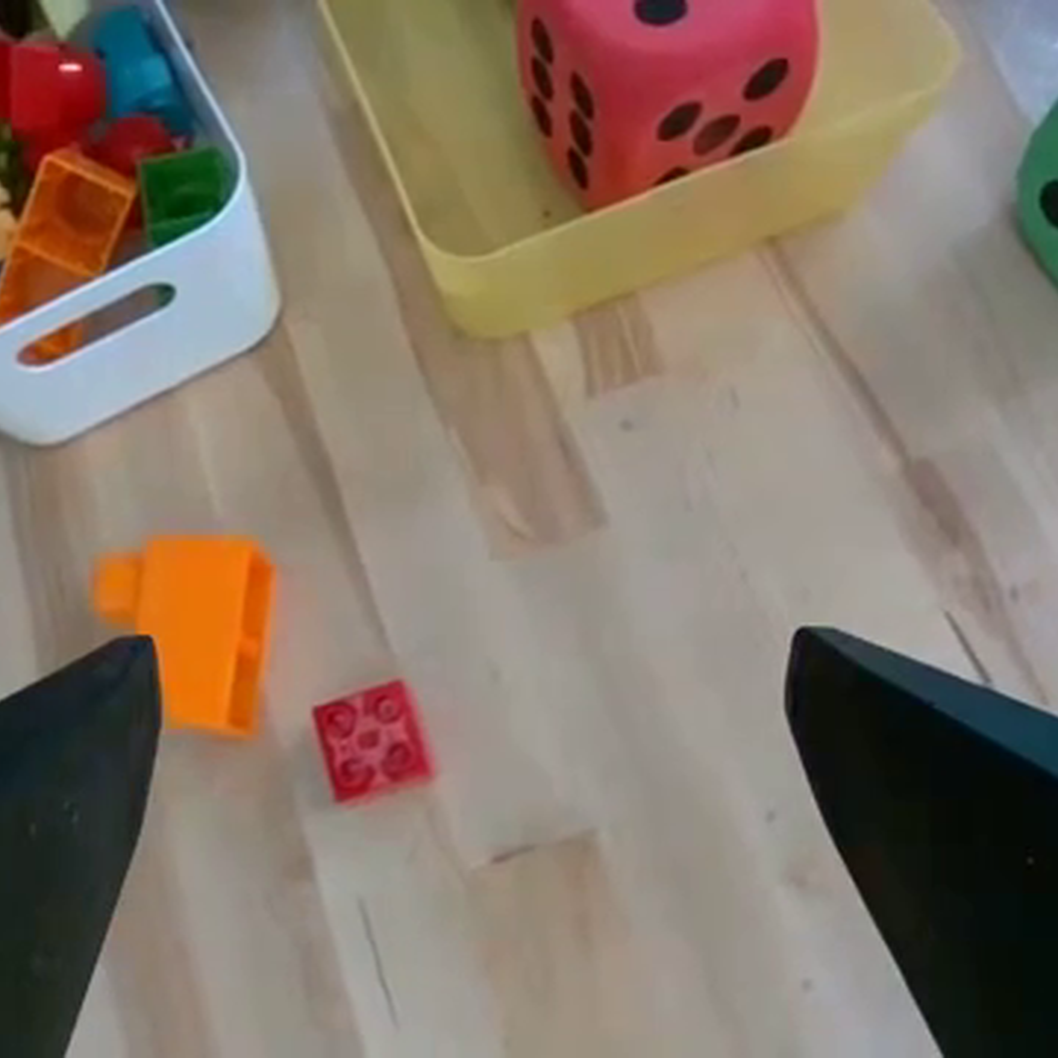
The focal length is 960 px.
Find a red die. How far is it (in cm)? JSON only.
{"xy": [668, 83], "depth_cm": 30.4}
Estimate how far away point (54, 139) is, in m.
0.370
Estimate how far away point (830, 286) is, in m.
0.354
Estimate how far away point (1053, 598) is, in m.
0.307
